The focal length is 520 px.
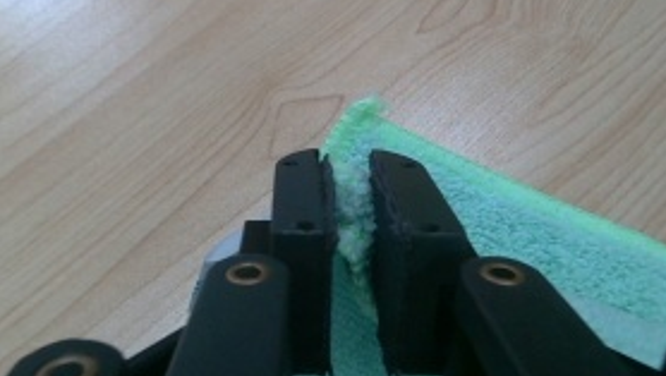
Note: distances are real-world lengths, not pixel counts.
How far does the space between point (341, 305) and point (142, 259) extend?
57 mm

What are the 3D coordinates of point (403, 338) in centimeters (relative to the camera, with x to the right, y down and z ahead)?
(1.1, 2.5, 8.4)

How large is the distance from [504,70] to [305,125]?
0.069 meters

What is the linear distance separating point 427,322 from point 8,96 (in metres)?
0.150

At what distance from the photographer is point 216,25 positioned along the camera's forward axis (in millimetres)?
178

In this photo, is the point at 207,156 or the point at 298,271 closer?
the point at 298,271

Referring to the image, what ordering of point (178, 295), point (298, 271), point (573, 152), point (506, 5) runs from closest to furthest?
1. point (298, 271)
2. point (178, 295)
3. point (573, 152)
4. point (506, 5)

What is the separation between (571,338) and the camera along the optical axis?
0.209 feet

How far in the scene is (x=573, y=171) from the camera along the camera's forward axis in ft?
0.519

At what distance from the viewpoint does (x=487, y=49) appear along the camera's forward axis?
178 millimetres

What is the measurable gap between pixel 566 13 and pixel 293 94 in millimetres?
102

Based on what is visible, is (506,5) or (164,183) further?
(506,5)

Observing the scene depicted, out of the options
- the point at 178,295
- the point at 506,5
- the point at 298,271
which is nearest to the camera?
the point at 298,271

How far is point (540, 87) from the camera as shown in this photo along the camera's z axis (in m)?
0.172

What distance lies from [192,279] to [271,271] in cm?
6.8

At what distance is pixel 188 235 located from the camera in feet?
0.467

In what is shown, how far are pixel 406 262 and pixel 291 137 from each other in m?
0.084

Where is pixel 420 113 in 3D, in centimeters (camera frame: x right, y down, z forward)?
(2.7, -2.3, 16.5)

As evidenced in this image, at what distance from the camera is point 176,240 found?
0.141 m

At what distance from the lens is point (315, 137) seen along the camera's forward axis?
15.9cm

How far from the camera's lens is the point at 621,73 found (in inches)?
6.95

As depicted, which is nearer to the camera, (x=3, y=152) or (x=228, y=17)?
(x=3, y=152)

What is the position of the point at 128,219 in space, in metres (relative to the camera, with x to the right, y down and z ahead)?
(-0.058, 0.009, 0.144)
